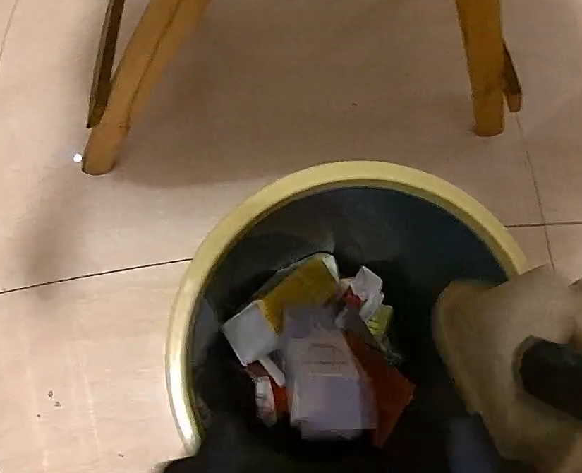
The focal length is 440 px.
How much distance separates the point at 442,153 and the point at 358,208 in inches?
11.17

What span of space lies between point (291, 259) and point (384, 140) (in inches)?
8.89

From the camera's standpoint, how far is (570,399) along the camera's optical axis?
9.7cm

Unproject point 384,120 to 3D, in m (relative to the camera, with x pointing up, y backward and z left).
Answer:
(0.152, -0.536, -0.115)

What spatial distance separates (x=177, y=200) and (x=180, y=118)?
0.11 metres

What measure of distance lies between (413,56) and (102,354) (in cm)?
55.7

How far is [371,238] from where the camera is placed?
364mm

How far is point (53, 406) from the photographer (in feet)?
1.42

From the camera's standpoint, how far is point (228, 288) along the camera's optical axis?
1.050 feet

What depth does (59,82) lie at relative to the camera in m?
0.53

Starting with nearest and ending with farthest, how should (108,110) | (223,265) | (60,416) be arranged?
(223,265), (108,110), (60,416)

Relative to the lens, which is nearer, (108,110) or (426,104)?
(108,110)

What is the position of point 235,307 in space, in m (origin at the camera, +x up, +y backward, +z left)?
(-0.059, -0.361, 0.047)

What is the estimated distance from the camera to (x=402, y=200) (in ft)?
0.90

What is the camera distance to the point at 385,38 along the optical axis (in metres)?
0.57

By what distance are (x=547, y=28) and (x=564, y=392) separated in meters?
0.76

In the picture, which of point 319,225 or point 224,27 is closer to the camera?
point 319,225

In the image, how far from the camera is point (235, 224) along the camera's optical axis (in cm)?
23.9

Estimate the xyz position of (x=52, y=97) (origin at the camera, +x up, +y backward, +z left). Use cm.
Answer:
(20.6, -52.0, 33.3)

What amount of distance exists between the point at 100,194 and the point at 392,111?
0.38 metres

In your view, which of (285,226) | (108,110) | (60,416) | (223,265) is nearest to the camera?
(223,265)

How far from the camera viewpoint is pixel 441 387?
1.140ft
